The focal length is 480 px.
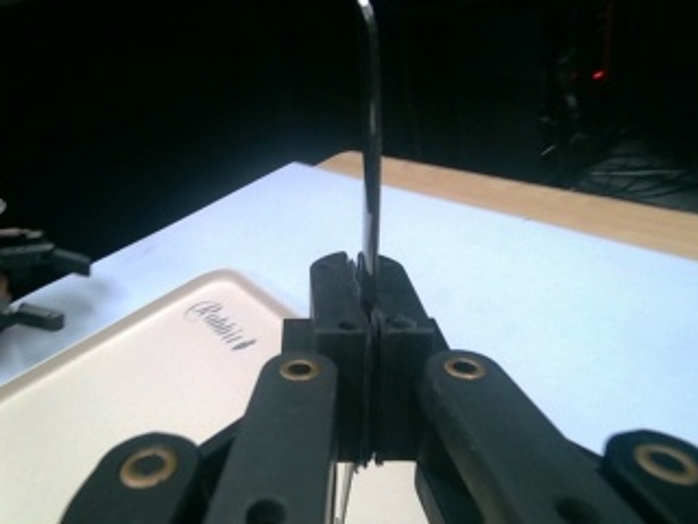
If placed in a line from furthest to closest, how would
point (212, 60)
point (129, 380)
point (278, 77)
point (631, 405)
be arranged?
point (278, 77), point (212, 60), point (129, 380), point (631, 405)

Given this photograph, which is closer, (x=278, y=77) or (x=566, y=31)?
(x=278, y=77)

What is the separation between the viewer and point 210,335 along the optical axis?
0.41m

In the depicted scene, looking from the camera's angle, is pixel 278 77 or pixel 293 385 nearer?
pixel 293 385

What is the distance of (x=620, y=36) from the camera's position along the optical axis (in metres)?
1.71

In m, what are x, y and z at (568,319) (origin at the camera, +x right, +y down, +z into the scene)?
(0.153, 0.040, 0.344)

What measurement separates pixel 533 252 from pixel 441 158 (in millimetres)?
1309

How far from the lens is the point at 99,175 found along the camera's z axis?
2.961 feet

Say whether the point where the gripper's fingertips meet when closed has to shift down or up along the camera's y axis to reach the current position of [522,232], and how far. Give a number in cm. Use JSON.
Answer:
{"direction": "up", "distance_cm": 3.3}

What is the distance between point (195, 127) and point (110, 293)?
0.62 m

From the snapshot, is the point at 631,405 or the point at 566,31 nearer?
the point at 631,405

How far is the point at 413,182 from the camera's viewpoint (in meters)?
0.62

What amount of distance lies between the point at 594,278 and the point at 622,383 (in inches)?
4.04

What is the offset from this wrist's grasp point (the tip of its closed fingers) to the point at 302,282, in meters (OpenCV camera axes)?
(-0.045, 0.013, 0.340)

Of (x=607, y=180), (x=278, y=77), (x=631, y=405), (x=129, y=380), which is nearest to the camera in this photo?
(x=631, y=405)

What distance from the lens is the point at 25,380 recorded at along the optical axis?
0.40m

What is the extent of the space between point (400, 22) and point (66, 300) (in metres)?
1.25

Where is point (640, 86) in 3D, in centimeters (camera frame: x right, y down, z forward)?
(101.1, -61.4, 172.9)

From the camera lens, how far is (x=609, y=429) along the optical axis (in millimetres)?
271

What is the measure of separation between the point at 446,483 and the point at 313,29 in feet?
4.27

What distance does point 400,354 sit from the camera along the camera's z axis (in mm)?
77

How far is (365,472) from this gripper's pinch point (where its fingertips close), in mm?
196

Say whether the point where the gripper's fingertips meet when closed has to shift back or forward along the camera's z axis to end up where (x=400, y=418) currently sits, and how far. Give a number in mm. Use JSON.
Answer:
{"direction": "back", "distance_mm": 33}

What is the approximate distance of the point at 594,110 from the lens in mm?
1802

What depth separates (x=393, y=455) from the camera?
81 millimetres

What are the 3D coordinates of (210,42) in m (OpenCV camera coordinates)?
(-0.304, -0.481, 1.014)

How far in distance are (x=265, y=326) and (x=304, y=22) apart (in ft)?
3.33
